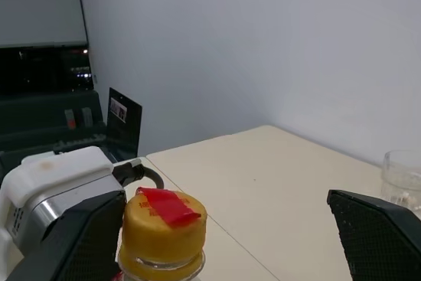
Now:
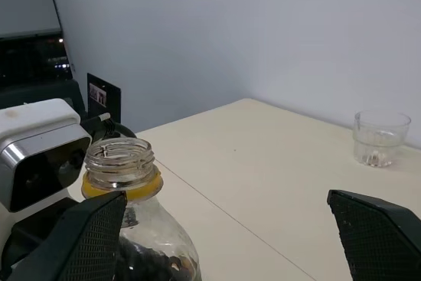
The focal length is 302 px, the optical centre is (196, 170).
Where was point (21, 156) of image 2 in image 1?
[53, 215]
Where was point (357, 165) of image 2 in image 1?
hidden
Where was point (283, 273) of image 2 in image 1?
out of view
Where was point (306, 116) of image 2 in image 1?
[329, 148]
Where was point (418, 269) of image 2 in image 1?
on the gripper
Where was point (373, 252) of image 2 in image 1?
on the gripper
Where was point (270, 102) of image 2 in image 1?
[292, 131]
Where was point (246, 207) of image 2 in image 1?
[266, 244]
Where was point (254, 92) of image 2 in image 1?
[276, 119]
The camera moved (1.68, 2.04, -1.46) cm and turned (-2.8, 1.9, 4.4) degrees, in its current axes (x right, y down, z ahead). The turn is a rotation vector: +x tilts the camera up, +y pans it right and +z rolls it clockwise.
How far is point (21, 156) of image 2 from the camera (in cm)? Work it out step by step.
In image 1: (53, 215)
Lens distortion: small
With the camera's turn undone = (53, 215) rotated by (2.8, -1.9, -4.4) degrees = (45, 212)
Parallax in y = 212 - 156 = 56 px
Pixels from centre = 212 - 170 = 42 px
Depth = (focal length * move down - pixels from centre * move ahead) / parallax = (302 * 2.04 - 42 * (-1.46)) / 56 = (616.08 - (-61.32)) / 56 = 677.4 / 56 = 12.1 cm
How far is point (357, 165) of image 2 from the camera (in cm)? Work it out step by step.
In image 1: hidden, so can't triangulate
Depth ~ 51.1 cm
